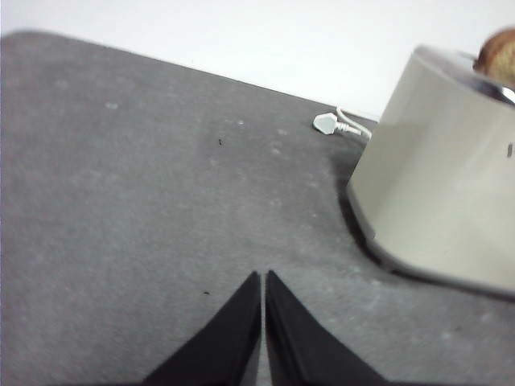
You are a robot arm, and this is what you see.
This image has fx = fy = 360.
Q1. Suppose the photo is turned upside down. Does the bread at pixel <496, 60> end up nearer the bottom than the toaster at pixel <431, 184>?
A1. Yes

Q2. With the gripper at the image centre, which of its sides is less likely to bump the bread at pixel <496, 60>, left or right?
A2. Left

